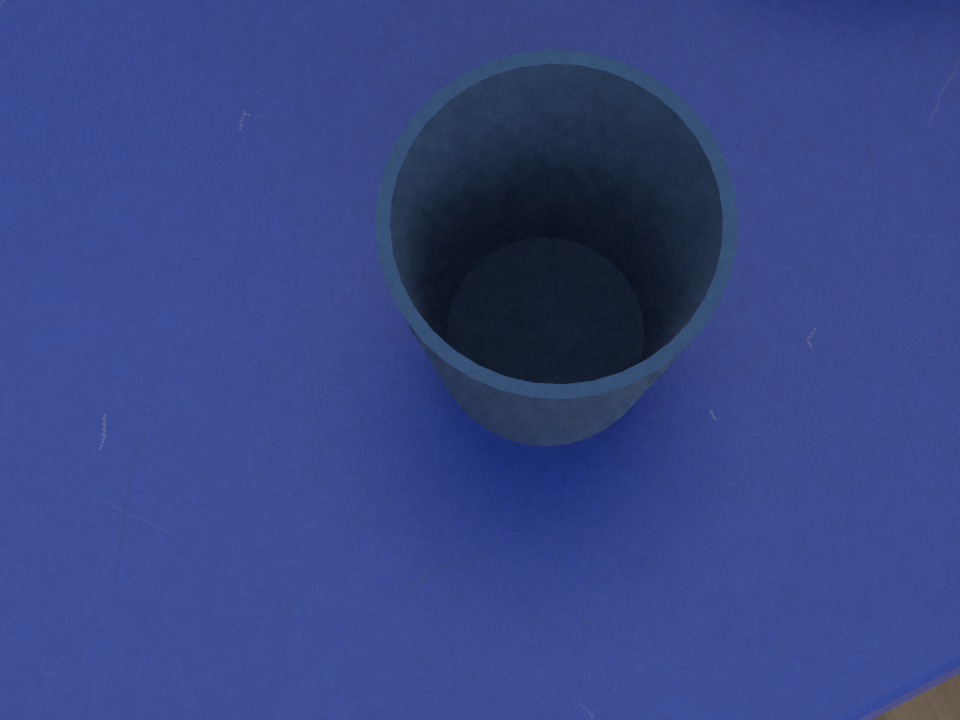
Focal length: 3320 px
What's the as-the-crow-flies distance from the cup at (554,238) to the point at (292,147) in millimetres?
The actual distance between the cup at (554,238) and the point at (292,147) is close to 65 millimeters.
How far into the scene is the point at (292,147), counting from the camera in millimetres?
The point at (292,147) lies at roughly 770 millimeters from the camera.
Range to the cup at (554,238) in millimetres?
The distance between the lens and the cup at (554,238) is 761 millimeters.
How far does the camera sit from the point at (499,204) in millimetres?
The point at (499,204) is at a depth of 736 millimeters.
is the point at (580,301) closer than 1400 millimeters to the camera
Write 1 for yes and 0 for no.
1
